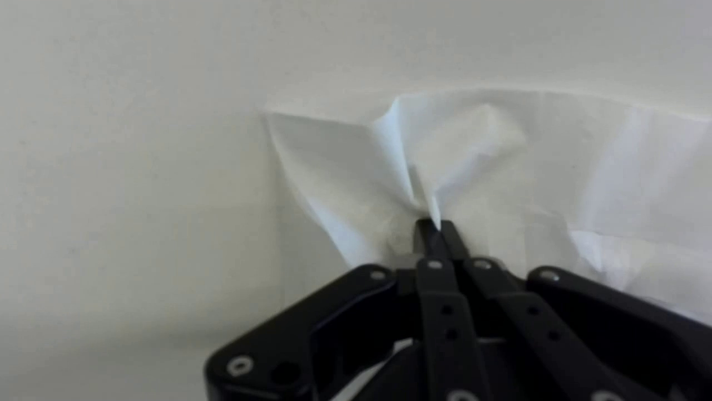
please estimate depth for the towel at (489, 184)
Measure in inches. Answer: About 6.5 in from the camera.
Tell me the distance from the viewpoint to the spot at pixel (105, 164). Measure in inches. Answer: About 5.7 in from the camera.
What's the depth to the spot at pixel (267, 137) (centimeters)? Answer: Maybe 15.0 cm.
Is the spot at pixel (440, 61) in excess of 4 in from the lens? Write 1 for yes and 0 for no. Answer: 1
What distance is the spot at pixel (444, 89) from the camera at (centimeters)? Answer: Estimated at 15.5 cm.
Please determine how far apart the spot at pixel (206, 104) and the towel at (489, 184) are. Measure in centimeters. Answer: Around 11.2 cm, point to point.
